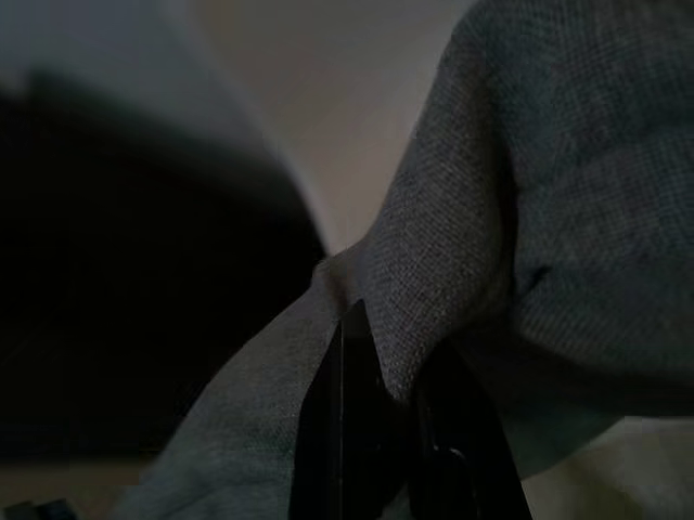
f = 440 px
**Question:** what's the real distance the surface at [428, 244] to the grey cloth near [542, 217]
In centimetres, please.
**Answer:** Just about 1.8 centimetres.

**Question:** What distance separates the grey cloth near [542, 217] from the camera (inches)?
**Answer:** I'd say 2.7 inches.

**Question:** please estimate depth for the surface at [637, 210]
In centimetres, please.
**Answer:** Somewhere near 6.0 centimetres.

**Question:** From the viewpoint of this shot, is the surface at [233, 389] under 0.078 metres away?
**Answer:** No.

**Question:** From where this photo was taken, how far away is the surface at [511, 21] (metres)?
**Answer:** The depth is 0.065 metres.

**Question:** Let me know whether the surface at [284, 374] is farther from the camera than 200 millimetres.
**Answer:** No.

